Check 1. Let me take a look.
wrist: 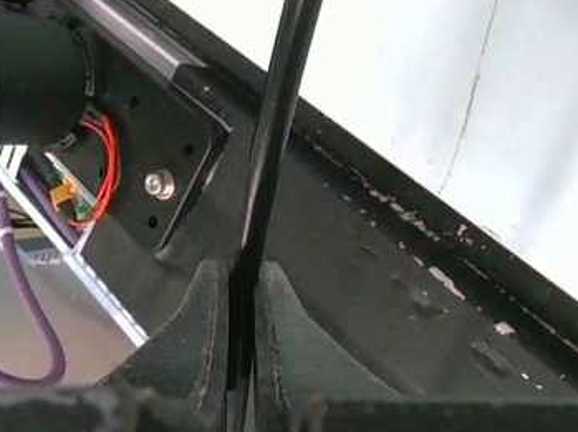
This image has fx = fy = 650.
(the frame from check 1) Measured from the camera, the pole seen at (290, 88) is 11.1 cm away.
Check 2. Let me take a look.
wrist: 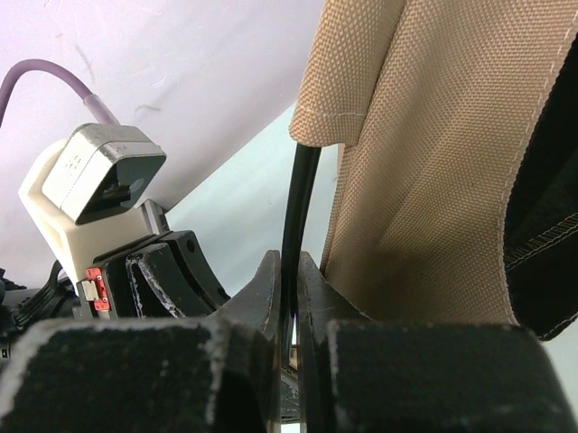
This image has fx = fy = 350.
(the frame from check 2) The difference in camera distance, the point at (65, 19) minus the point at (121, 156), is 24.0 cm.
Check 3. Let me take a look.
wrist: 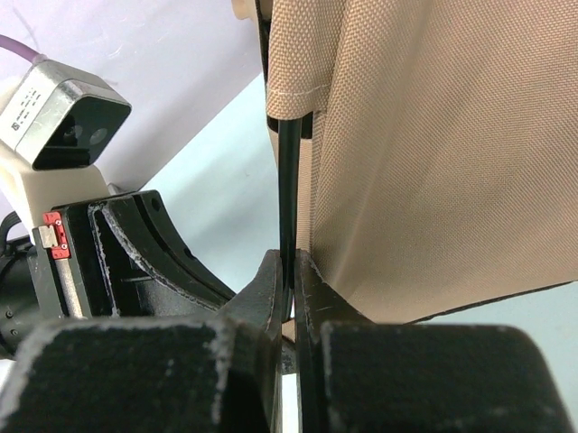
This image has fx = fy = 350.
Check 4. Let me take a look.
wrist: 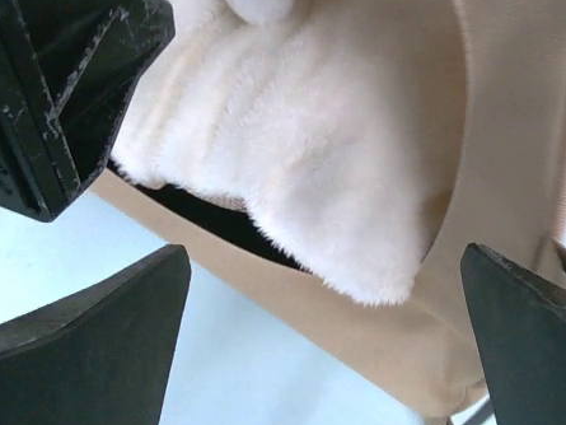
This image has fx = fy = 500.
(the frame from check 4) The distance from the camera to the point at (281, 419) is 30.0 cm.
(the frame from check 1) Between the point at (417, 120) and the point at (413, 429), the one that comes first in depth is the point at (413, 429).
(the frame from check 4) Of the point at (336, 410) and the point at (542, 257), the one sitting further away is the point at (336, 410).
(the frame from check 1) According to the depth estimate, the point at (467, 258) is 22.9 cm from the camera.
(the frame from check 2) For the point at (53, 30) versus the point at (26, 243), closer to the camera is the point at (53, 30).
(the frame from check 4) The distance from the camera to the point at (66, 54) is 11.9 cm.
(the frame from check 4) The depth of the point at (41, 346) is 8.1 cm.
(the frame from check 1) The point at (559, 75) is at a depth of 20.6 cm.
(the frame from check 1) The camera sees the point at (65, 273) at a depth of 34.3 cm.
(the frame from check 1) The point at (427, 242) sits 23.6 cm from the camera.
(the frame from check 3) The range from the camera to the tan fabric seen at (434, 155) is 14.1 cm.
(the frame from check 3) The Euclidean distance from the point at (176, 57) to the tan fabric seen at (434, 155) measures 46.6 cm.
